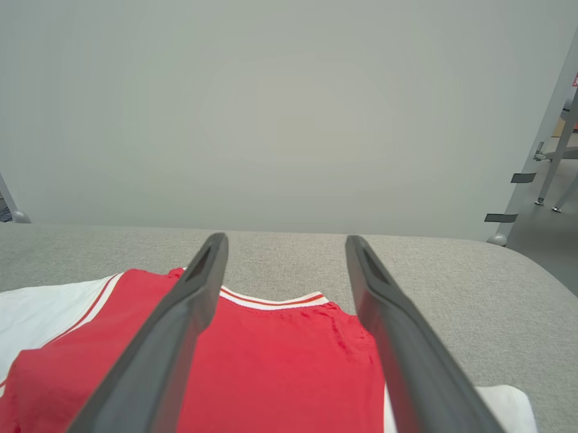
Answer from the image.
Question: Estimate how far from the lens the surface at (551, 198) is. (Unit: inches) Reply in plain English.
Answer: The range from the camera to the surface at (551, 198) is 56.4 inches.

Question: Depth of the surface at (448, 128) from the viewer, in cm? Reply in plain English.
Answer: The camera is separated from the surface at (448, 128) by 56.2 centimeters.

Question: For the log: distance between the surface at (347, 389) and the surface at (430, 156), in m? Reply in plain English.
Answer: Taking depth into account, the surface at (347, 389) and the surface at (430, 156) are 0.505 meters apart.

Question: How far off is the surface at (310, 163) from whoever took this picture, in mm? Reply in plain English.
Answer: Measured from the camera, the surface at (310, 163) is 609 millimeters away.

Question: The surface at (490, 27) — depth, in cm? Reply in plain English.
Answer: The surface at (490, 27) has a depth from the camera of 47.2 centimeters.

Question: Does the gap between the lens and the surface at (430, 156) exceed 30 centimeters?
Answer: yes

